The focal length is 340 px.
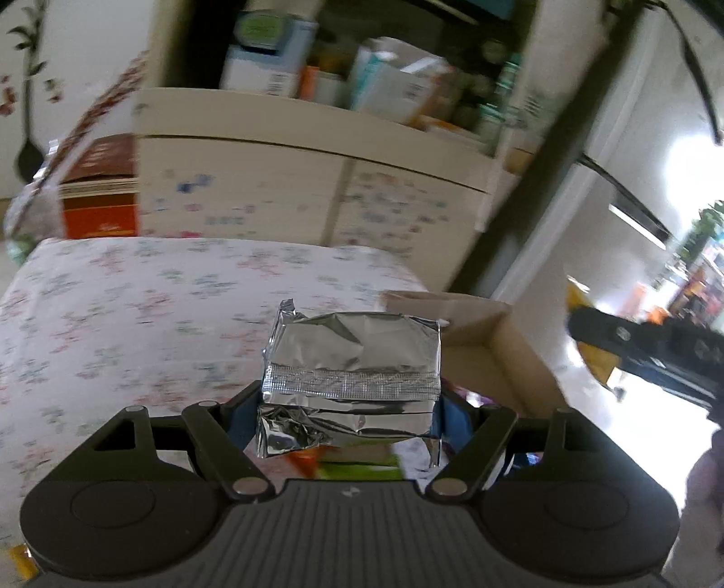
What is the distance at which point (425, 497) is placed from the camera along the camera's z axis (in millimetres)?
60

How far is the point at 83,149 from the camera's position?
52.5cm

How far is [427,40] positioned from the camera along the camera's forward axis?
364 mm

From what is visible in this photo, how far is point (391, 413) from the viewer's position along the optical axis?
0.379 ft

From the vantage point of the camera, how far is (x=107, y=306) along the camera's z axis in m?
0.291

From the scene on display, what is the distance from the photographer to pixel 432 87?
0.332 meters

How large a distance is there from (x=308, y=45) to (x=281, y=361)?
0.363 m

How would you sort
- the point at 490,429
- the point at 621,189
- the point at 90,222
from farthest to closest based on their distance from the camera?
the point at 90,222 > the point at 621,189 > the point at 490,429

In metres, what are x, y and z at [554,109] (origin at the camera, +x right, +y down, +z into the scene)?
(0.295, -0.295, 0.360)

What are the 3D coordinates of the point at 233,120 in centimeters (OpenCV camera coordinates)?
(-13.2, -21.4, 31.7)

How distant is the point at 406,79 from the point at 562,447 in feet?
1.289

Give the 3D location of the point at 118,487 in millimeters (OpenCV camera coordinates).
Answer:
(-49, 37, 51)

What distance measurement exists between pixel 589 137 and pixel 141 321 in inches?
26.19

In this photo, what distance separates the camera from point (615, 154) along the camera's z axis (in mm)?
350

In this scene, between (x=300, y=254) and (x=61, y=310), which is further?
(x=300, y=254)

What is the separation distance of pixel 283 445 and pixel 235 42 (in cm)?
39.0

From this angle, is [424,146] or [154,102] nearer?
[154,102]

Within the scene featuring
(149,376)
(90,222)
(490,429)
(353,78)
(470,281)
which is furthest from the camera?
(470,281)

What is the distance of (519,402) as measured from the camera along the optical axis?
36.1cm

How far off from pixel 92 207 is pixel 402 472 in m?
0.647

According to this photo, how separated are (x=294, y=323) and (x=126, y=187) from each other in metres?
0.557

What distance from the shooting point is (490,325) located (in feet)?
1.302
